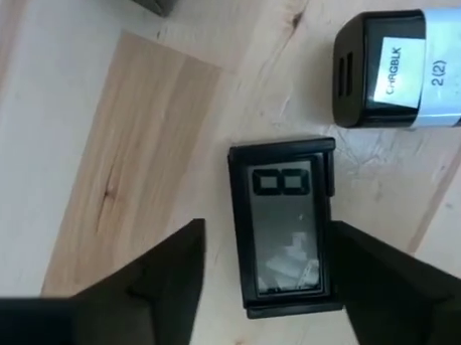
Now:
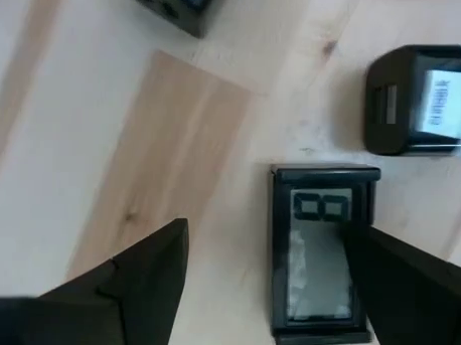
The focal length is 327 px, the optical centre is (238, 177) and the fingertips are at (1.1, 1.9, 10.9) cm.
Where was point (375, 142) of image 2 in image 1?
[340, 114]
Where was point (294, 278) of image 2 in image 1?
[260, 252]
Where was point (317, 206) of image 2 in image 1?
[276, 181]
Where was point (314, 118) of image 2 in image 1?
[283, 92]
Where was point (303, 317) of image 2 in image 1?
[273, 289]
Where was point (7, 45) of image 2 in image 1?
out of view
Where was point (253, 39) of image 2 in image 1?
[218, 15]
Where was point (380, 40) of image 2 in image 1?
[350, 9]
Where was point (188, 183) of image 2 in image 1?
[161, 162]
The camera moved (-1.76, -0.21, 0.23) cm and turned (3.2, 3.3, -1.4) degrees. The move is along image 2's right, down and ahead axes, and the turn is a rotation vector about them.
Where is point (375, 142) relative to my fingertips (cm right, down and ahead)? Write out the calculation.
Same point in image 1: (340, 114)
Lens distortion: small
With the camera's turn undone = (340, 114) rotated by (-3.2, -3.3, 1.4) degrees = (320, 136)
Disparity in x = 320 - 375 = -55 px
Pixels from centre = 320 - 238 = 82 px
Depth = (focal length * move right - pixels from centre * move ahead) / disparity = (327 * (-1.76) - 82 * 0.23) / (-55) = (-575.52 - 18.86) / (-55) = -594.38 / (-55) = 10.8 cm
Right of the camera = (x - centre x) * depth / focal length = (375 - 238) * 10.8 / 327 = 4.5 cm
Down from the camera = (y - centre y) * depth / focal length = (142 - 177) * 10.8 / 327 = -1.2 cm
Offset = (right, down, depth) - fingertips = (4.5, -1.2, 10.8) - (1.1, 1.9, 10.9) = (3.4, -3.1, -0.1) cm
If I closed now, would that point be between the fingertips? no
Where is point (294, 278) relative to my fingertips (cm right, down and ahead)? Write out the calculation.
Same point in image 1: (260, 252)
Lens distortion: small
With the camera's turn undone = (260, 252) rotated by (-3.2, -3.3, 1.4) degrees = (239, 272)
Disparity in x = 239 - 294 = -55 px
Pixels from centre = 239 - 238 = 1 px
Depth = (focal length * move right - pixels from centre * move ahead) / disparity = (327 * (-1.76) - 1 * 0.23) / (-55) = (-575.52 - 0.23) / (-55) = -575.75 / (-55) = 10.5 cm
Right of the camera = (x - centre x) * depth / focal length = (294 - 238) * 10.5 / 327 = 1.8 cm
Down from the camera = (y - centre y) * depth / focal length = (278 - 177) * 10.5 / 327 = 3.2 cm
Offset = (right, down, depth) - fingertips = (1.8, 3.2, 10.5) - (1.1, 1.9, 10.9) = (0.7, 1.3, -0.4) cm
If I closed now, would that point be between the fingertips? maybe
